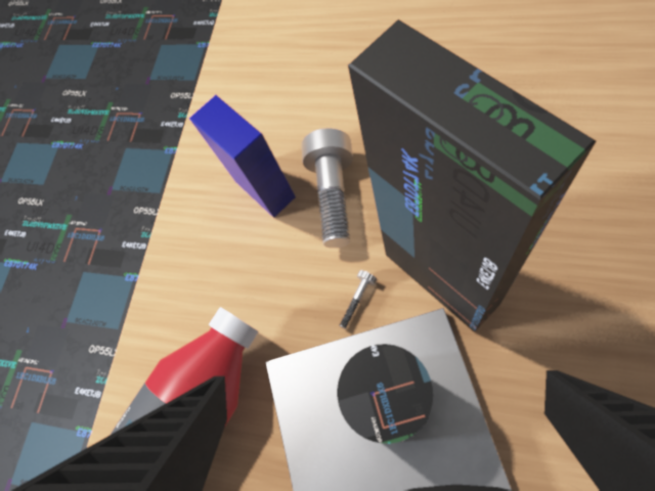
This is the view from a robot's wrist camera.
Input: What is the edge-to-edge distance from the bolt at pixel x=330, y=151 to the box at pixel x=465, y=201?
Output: 2.4 centimetres
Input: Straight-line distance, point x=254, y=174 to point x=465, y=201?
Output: 17.6 centimetres
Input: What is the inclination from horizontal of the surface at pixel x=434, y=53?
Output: 0 degrees
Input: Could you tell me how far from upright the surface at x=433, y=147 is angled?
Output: 0 degrees
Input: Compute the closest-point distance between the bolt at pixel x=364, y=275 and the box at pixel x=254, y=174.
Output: 8.1 centimetres
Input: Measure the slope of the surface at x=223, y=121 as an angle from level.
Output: 0 degrees
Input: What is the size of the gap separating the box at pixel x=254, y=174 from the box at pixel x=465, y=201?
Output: 8.5 centimetres
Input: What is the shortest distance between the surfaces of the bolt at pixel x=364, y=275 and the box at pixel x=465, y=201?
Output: 1.8 centimetres
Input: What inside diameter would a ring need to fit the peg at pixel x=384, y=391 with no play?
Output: 4.8 centimetres
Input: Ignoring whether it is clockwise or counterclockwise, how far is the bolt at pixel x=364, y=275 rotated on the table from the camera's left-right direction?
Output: 62 degrees
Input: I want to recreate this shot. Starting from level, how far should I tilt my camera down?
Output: 66 degrees
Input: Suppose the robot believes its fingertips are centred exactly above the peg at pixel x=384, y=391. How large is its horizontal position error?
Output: 1.1 centimetres
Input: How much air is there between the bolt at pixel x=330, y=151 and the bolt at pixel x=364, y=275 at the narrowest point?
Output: 2.0 centimetres
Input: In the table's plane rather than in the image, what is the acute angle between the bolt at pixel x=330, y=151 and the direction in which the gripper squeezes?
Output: 86 degrees
